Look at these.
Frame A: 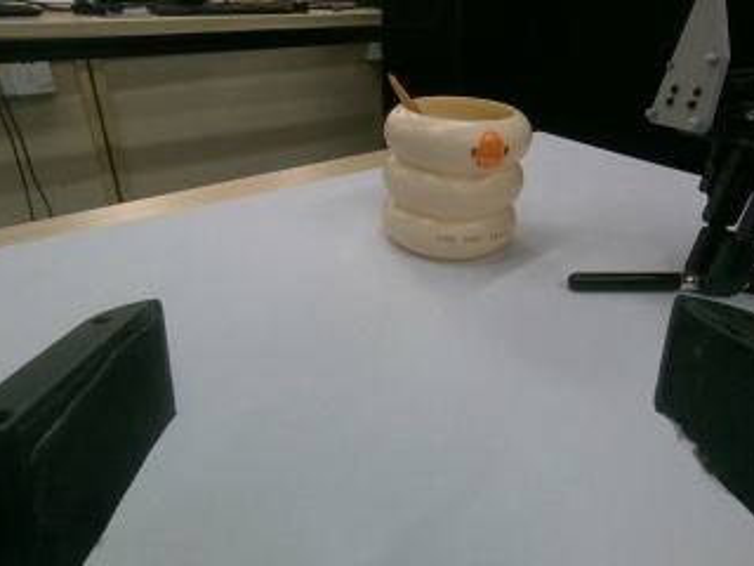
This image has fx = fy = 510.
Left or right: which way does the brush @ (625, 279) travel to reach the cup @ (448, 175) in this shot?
left
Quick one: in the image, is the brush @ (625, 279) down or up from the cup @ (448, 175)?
down
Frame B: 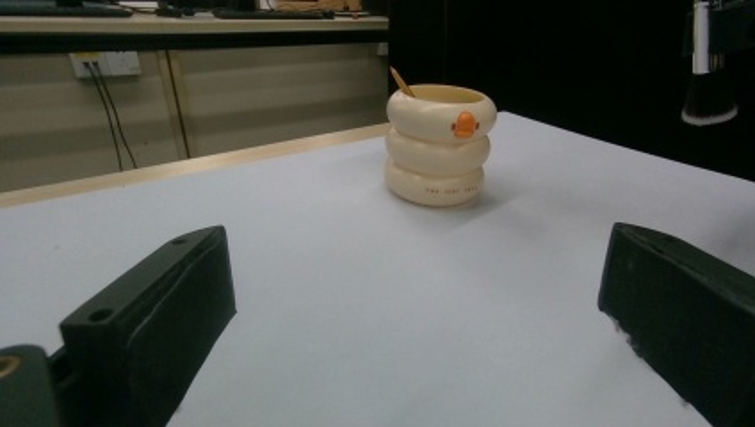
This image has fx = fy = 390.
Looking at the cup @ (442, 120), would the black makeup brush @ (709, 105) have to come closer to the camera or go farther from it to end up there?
farther
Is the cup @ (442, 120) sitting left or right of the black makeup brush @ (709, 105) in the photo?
left
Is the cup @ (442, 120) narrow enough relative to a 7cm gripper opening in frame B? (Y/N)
N
